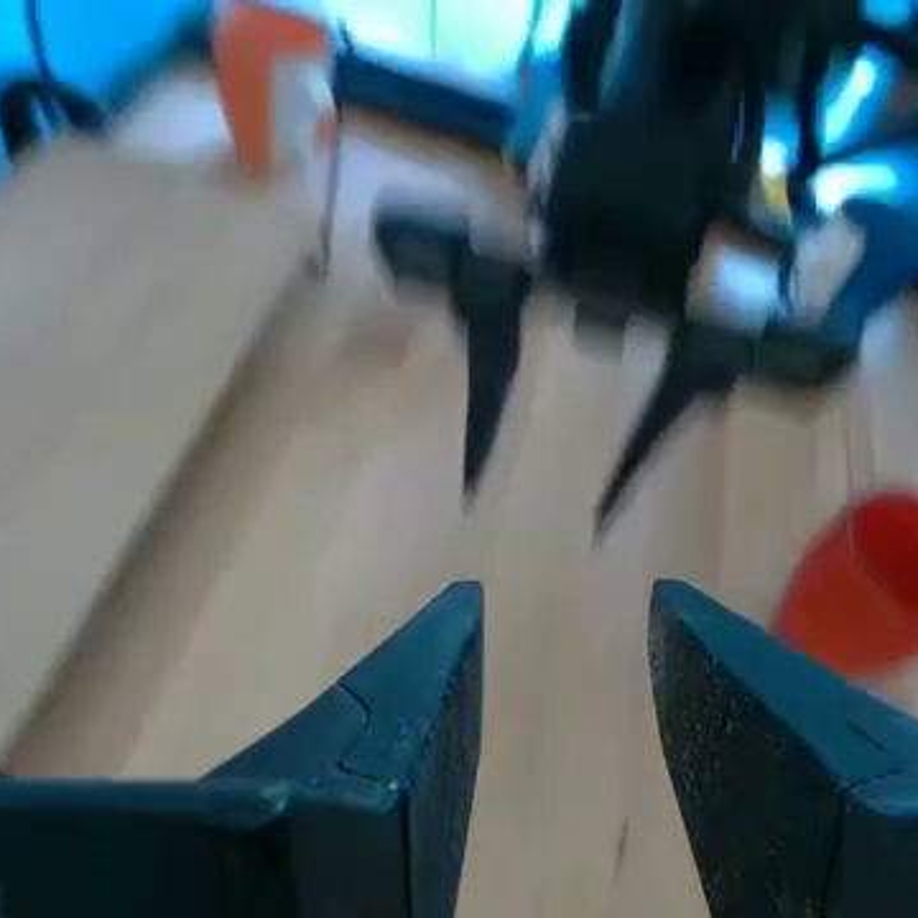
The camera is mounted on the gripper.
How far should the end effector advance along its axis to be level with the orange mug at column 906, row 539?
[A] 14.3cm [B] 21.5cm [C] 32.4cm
[C]
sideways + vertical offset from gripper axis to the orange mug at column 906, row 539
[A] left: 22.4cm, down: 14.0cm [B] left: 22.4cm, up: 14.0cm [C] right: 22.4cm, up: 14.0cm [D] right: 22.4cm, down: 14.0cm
[D]
